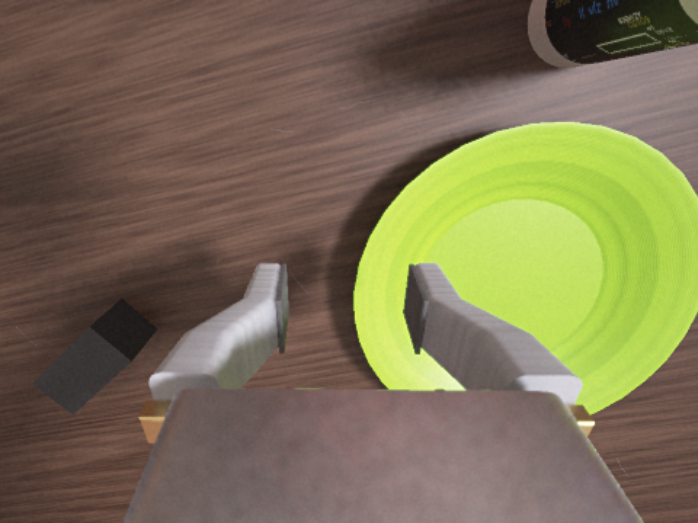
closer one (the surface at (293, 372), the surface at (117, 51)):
surface at (117, 51)
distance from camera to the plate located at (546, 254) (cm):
22
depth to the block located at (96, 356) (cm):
19
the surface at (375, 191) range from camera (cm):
20
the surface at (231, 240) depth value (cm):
21
